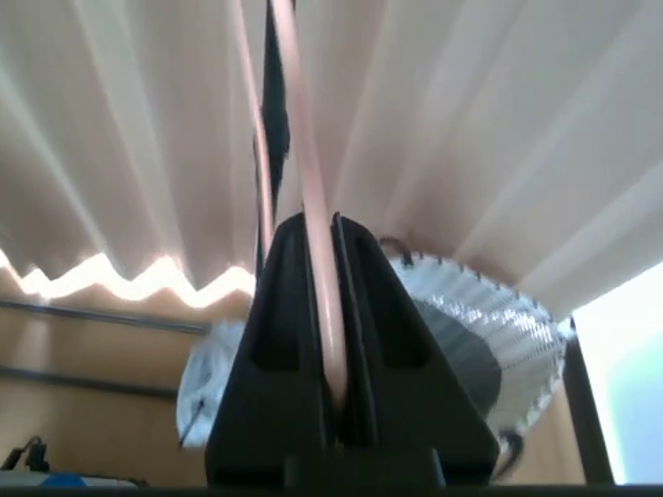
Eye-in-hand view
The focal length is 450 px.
Operator: I need to know which of point (205,314) and point (134,37) is farther from the camera.
Robot: Point (205,314) lies farther out.
Operator: Which lies at the greater depth: point (651,283) or point (159,124)?
Robot: Point (651,283) is farther.
Operator: At what distance from the camera does point (60,111) appear?
Robot: Roughly 601mm from the viewpoint.
Operator: camera to point (107,351) distance pls
Robot: That's 979mm.
